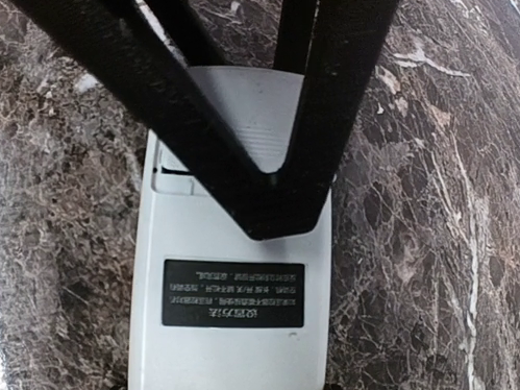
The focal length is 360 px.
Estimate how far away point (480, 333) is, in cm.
13.4
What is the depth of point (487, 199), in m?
0.154
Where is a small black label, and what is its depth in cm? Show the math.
Location: (206, 294)
Edges: (162, 292), (303, 297)
Size in the image = sqrt((303 - 162)**2 + (297 - 292)**2) = 141 px
True size ~ 3.6 cm
Depth = focal length * true size / size in the image = 360 * 3.6 / 141 = 9.2 cm
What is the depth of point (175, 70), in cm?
5.7
